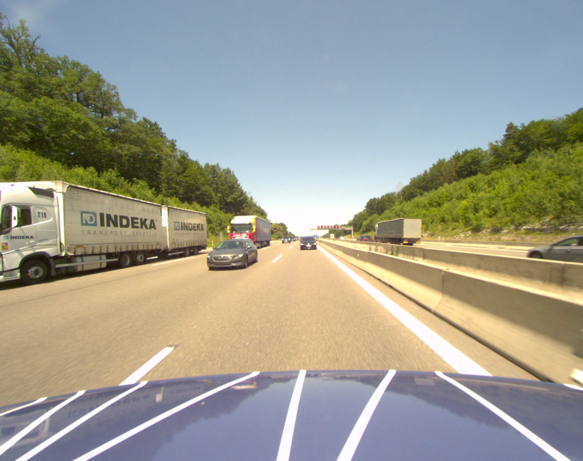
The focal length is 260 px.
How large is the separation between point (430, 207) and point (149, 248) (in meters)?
74.1

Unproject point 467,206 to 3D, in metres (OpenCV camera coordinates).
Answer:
(38.88, -5.23, 56.71)

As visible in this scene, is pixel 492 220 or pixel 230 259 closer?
pixel 230 259

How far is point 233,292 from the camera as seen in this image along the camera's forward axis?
316 inches

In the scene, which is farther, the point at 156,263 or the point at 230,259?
the point at 156,263

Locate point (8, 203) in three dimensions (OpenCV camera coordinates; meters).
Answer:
(-9.64, -0.89, 9.56)

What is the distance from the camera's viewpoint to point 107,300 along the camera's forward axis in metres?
7.71

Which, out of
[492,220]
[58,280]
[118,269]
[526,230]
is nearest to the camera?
[58,280]

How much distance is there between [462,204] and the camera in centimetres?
5635

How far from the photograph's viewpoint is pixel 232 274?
1190 centimetres

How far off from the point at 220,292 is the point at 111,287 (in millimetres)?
4746

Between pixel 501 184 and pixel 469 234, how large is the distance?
453 inches

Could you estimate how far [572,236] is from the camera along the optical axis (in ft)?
92.8

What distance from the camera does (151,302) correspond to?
23.6ft

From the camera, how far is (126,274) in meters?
13.2

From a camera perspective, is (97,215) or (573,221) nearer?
(97,215)

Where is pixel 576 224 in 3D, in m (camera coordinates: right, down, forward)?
(33.14, -0.63, 29.21)

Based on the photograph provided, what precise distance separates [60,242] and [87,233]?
128cm

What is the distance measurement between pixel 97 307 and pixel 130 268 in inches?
380

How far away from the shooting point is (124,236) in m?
15.0

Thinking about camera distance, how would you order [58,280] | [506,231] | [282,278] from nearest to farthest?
[282,278] → [58,280] → [506,231]

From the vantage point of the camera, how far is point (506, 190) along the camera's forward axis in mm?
45327

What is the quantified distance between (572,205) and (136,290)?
4289cm
